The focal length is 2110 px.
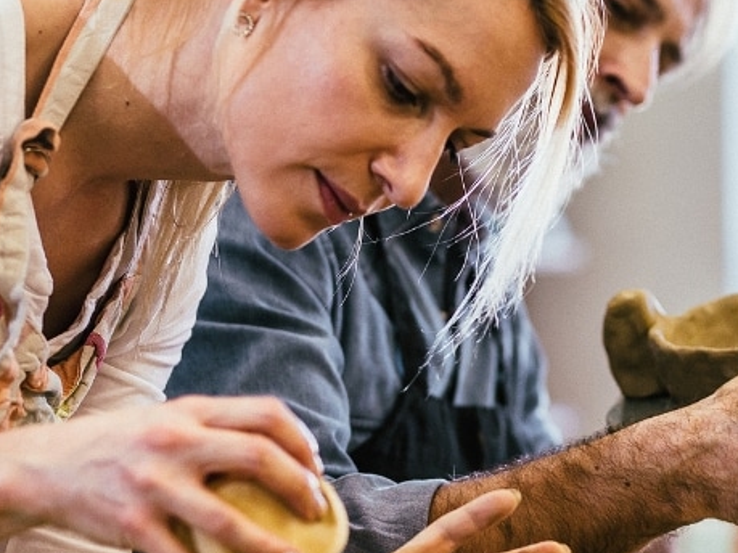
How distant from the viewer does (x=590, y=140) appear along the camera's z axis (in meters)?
2.43

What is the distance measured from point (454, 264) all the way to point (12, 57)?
0.95 m

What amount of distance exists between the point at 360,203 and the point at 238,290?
46 centimetres

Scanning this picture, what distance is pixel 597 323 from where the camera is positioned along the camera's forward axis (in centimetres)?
483

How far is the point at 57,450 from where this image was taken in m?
1.30

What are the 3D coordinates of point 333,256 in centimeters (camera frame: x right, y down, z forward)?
(-4, -2, 220)

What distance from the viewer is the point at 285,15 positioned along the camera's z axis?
161 centimetres

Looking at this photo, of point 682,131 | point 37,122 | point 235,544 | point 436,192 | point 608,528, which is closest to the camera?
point 235,544

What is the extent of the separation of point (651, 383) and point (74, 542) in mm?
529

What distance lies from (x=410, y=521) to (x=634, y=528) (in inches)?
8.9

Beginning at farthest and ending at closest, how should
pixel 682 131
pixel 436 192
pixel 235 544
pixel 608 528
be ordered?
pixel 682 131, pixel 436 192, pixel 608 528, pixel 235 544

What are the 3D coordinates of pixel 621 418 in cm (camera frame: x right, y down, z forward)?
(23, 13, 193)

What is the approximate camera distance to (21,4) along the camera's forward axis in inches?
61.7

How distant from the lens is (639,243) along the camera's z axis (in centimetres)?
484

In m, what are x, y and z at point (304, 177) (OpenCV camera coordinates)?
(-0.05, -0.07, 1.62)

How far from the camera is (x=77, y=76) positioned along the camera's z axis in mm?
1589

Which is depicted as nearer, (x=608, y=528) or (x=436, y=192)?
(x=608, y=528)

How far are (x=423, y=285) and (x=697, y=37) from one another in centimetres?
51

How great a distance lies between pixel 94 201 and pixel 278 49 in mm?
218

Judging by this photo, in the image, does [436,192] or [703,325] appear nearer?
[703,325]

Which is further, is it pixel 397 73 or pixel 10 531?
pixel 397 73

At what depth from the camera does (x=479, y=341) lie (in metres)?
2.38

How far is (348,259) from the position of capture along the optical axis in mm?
2229
